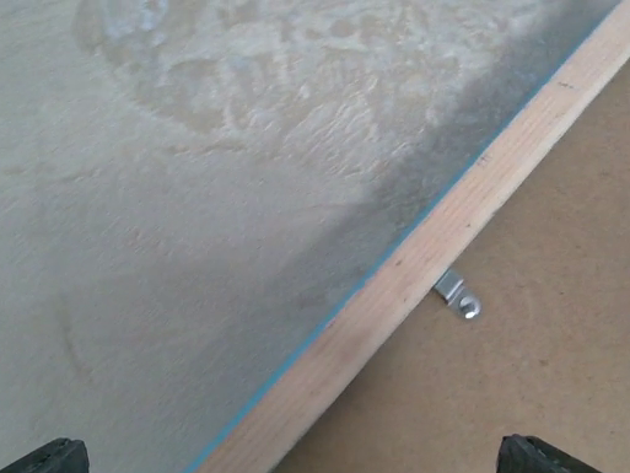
Image-frame vertical shift to point the jaws at the small metal retaining clip:
Up
L/R of the small metal retaining clip w.r.t. gripper:
Right
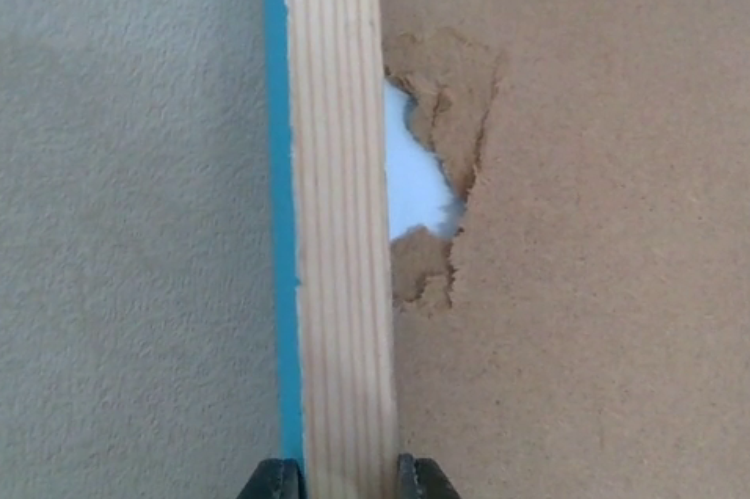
L/R of the brown backing board at (620,385) w.r.t. gripper:
Right
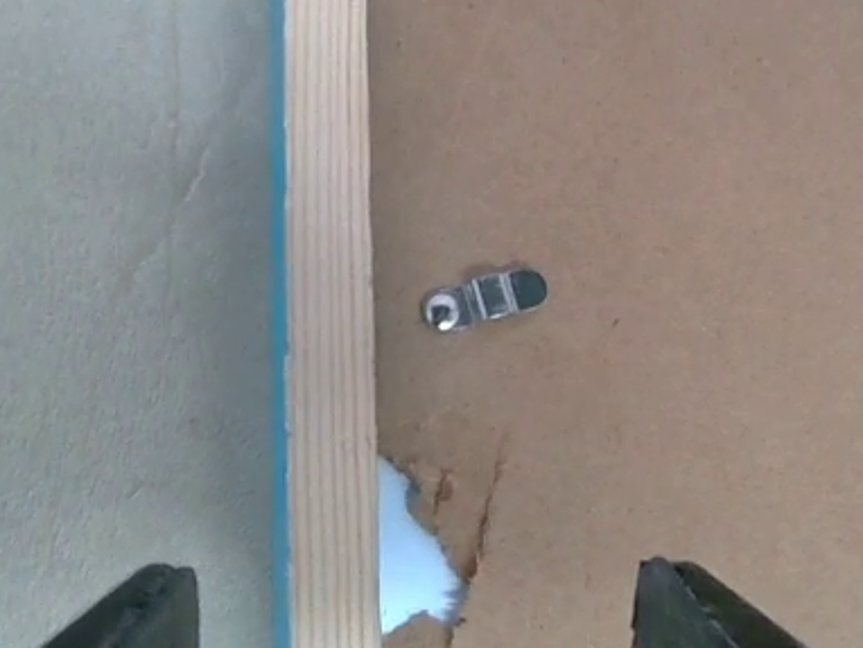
L/R of the small metal clip at (498,294) w.r.t. gripper:
Right
